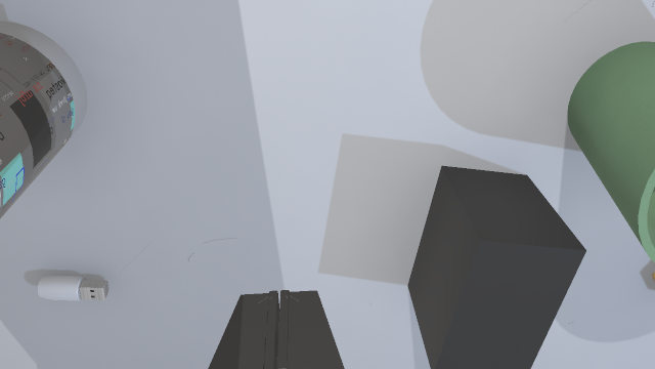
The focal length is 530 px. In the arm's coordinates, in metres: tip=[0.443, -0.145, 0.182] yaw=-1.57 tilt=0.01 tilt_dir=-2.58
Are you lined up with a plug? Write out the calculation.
Plug: pixel (72, 288)
Going straight down, the gripper lands at: (287, 124)
Error right in the picture ≈ -0.113 m
Error up in the picture ≈ -0.079 m
Picture right, in the arm's axes = (cos(yaw), sin(yaw)) = (cos(-1.57), sin(-1.57)) = (0.001, -1.000)
Picture up, in the arm's axes = (-sin(yaw), cos(yaw)) = (1.000, 0.001)
Move = error right * picture right + error up * picture up = -0.113 * (0.001, -1.000) + (-0.079) * (1.000, 0.001) = (-0.079, 0.113) m
Target = tip + move = (0.443, -0.145) + (-0.079, 0.113) = (0.364, -0.032) m
Distance to move = sqrt((-0.079)^2 + 0.113^2) = 0.138 m
Lined up (within 0.02 m)? 0.138 >= 0.02, so no
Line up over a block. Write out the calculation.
Block: pixel (490, 271)
Going straight down, the gripper lands at: (287, 124)
Error right in the picture ≈ 0.078 m
Error up in the picture ≈ -0.040 m
Picture right, in the arm's axes = (cos(yaw), sin(yaw)) = (cos(-1.57), sin(-1.57)) = (0.001, -1.000)
Picture up, in the arm's axes = (-sin(yaw), cos(yaw)) = (1.000, 0.001)
Move = error right * picture right + error up * picture up = 0.078 * (0.001, -1.000) + (-0.040) * (1.000, 0.001) = (-0.040, -0.078) m
Target = tip + move = (0.443, -0.145) + (-0.040, -0.078) = (0.403, -0.223) m
Distance to move = sqrt((-0.040)^2 + (-0.078)^2) = 0.088 m
Lined up before moving (within 0.02 m)? 0.088 >= 0.02, so no
